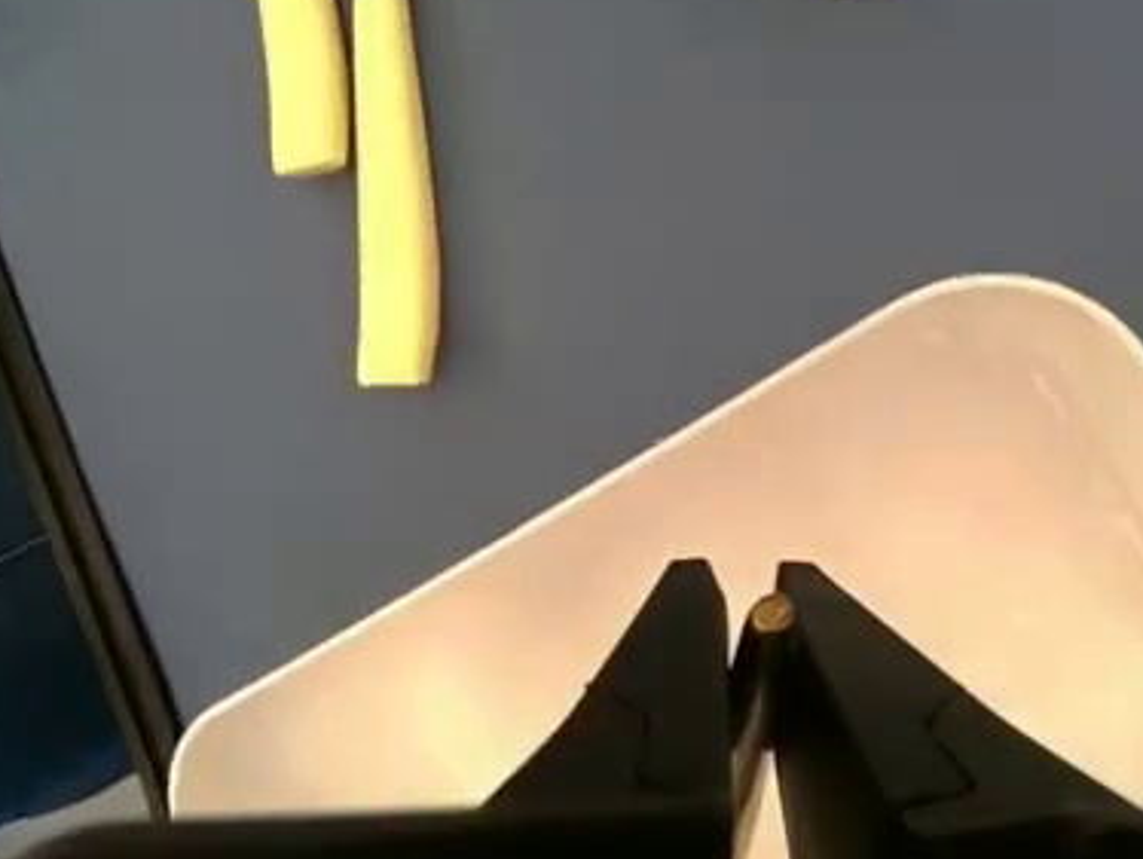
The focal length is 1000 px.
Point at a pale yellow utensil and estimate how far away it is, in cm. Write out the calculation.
Pixel: (307, 93)
Edges: (263, 41), (339, 34)
Apparent span = √((339 − 263)² + (41 − 34)²) = 76 px
Physical span ≈ 1.9 cm
Depth = focal length × physical span ÷ apparent span = 1000 × 1.9 ÷ 76 = 25.0 cm
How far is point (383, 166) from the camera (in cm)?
23.5
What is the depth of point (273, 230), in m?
0.260
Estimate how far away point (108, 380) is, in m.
0.286
